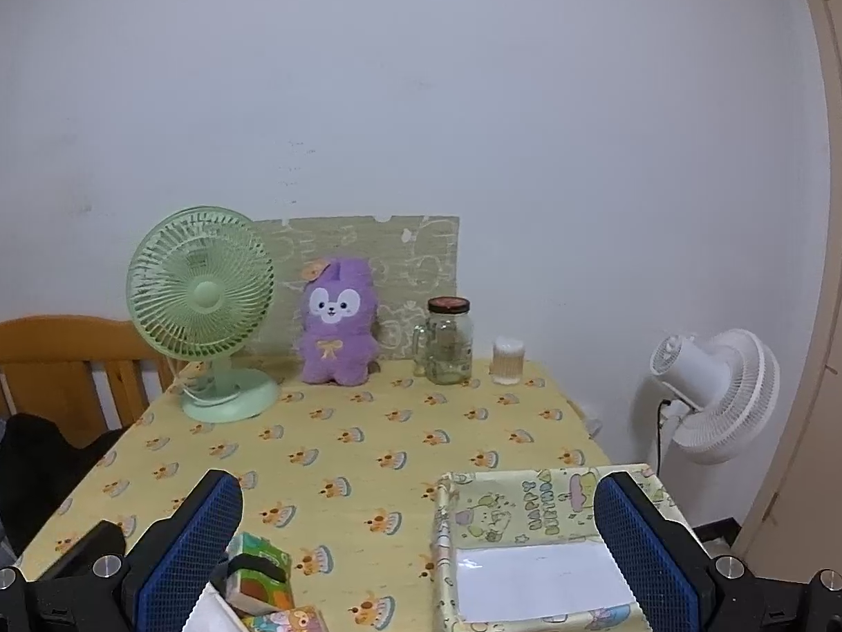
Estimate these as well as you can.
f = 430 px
In standard image coordinates, is the x value of the green desk fan located at 199,283 greater than half the image width?
no
Would `dist(the purple plush toy located at 337,346) < dist(the green desk fan located at 199,283)` evaluate to true, with dist measured from the camera?
no
Splitting the image down the middle and listing items per half, on which half's list, right or left, does the green desk fan located at 199,283 appear?
left
